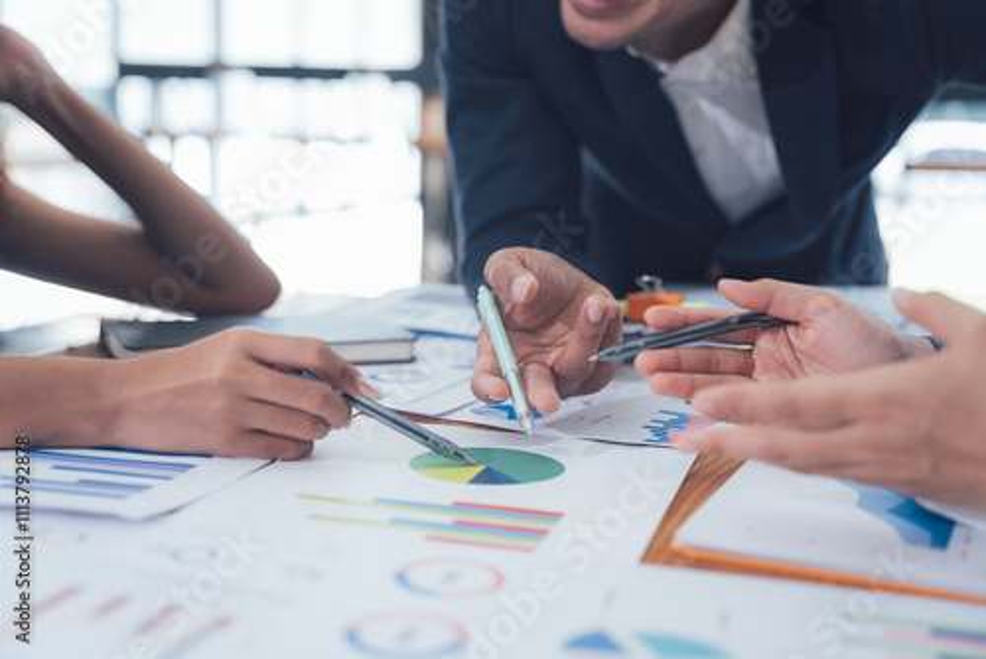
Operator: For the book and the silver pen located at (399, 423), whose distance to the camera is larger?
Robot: The book.
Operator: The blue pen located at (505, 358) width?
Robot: 1.0 centimetres.
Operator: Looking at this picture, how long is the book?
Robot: 25.3 centimetres.
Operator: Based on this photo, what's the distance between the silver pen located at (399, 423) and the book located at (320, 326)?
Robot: 34.4 centimetres.
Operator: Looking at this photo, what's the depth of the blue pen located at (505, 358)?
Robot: 93.5 centimetres.
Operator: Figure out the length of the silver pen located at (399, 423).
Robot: 12.7 centimetres.
